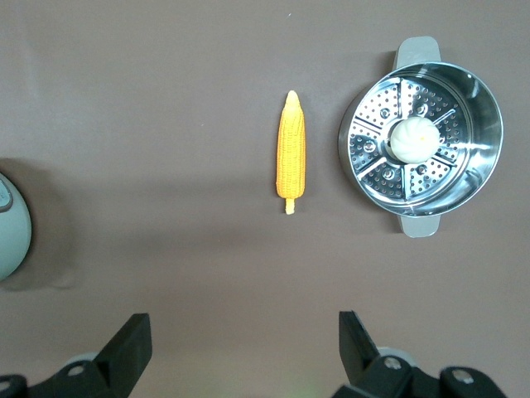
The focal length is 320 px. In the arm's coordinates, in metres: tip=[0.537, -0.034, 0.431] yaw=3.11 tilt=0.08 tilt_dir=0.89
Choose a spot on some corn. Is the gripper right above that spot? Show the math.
Corn: at (290, 157)
Going straight down, the gripper lands at: (269, 191)
Gap right in the picture ≈ 0.036 m
Gap up in the picture ≈ 0.063 m
Picture right, in the arm's axes = (cos(yaw), sin(yaw)) = (cos(3.11), sin(3.11)) = (-1.000, 0.032)
Picture up, in the arm's axes = (-sin(yaw), cos(yaw)) = (-0.032, -1.000)
Move = gap right × picture right + gap up × picture up = 0.036 × (-1.000, 0.032) + 0.063 × (-0.032, -1.000) = (-0.038, -0.062) m
Target = tip + move = (0.537, -0.034) + (-0.038, -0.062) = (0.499, -0.096) m
Distance to move = √((-0.038)² + (-0.062)²) = 0.073 m
Lined up (within 0.02 m)? 0.073 ≥ 0.02, so no
